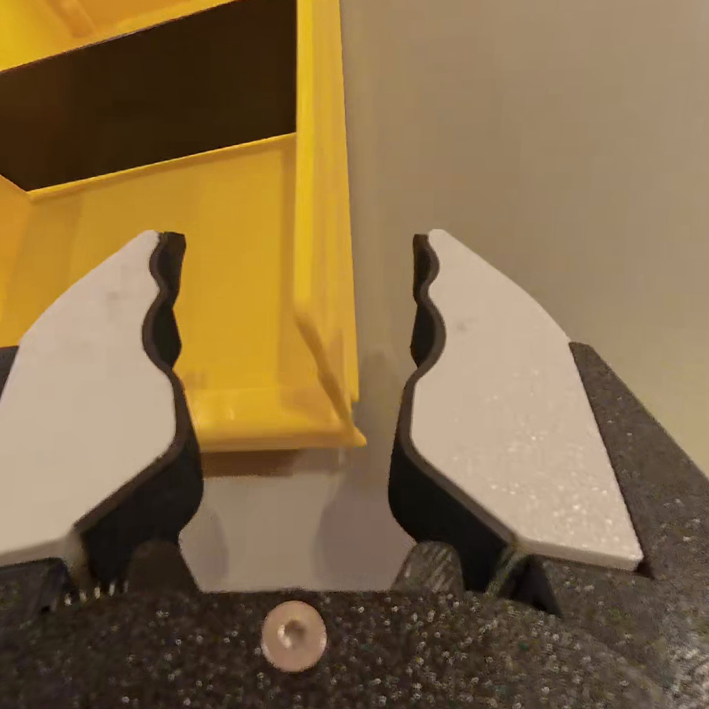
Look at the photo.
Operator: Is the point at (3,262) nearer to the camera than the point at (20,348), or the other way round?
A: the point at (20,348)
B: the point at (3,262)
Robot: A: the point at (20,348)
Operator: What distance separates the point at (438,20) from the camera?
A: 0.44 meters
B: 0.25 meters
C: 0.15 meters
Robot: B: 0.25 meters
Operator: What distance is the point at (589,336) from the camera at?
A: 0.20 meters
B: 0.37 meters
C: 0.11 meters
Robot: A: 0.20 meters
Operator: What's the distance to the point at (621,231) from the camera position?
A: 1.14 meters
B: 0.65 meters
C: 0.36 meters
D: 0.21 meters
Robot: D: 0.21 meters
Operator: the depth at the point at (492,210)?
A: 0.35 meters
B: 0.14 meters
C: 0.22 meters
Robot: C: 0.22 meters
